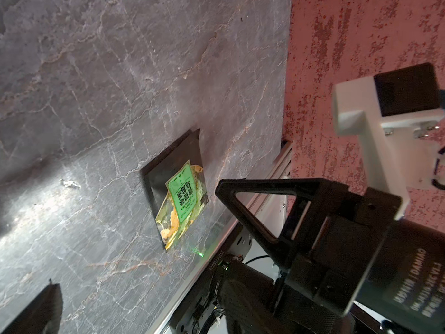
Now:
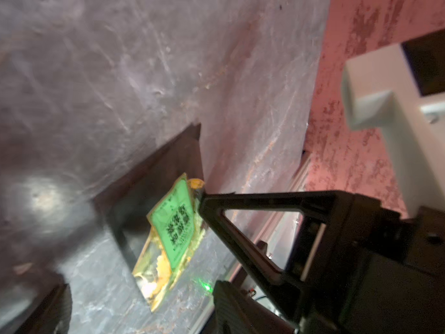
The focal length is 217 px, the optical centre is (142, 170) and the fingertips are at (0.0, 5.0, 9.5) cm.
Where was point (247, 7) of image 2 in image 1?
[212, 21]
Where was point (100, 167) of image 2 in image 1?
[112, 125]
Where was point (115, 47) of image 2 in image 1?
[120, 50]
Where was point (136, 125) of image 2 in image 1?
[135, 100]
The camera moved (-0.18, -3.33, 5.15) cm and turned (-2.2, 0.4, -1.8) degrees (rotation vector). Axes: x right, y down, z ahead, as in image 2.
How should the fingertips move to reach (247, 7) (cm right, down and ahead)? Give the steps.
Same point in image 1: (212, 21)
Lens distortion: small
With the camera's turn undone = (212, 21) rotated by (2.2, -0.4, 1.8) degrees = (217, 11)
Parallax in x = 217 - 247 = -30 px
Pixels from centre = 217 - 142 = 75 px
Depth = (focal length * move right - pixels from centre * move ahead) / parallax = (217 * (-0.18) - 75 * 5.15) / (-30) = (-39.06 - 386.25) / (-30) = -425.31 / (-30) = 14.2 cm
Right of the camera ≈ 6.9 cm
Down from the camera ≈ -10.0 cm
From the fingertips = (right, down, depth) - fingertips = (6.9, -10.0, 14.2) - (0.0, 5.0, 9.5) = (6.9, -15.0, 4.7) cm
Between the fingers? no
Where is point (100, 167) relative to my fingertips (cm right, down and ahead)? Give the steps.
Same point in image 1: (112, 125)
Lens distortion: small, but non-square pixels can throw off triangulation
Estimated depth ≈ 9.3 cm
Right of the camera = (x - centre x) * depth / focal length = (100 - 142) * 9.3 / 217 = -1.8 cm
Down from the camera = (y - centre y) * depth / focal length = (167 - 170) * 9.3 / 217 = -0.1 cm
From the fingertips = (right, down, depth) - fingertips = (-1.8, -0.1, 9.3) - (0.0, 5.0, 9.5) = (-1.8, -5.1, -0.2) cm
Between the fingers? no
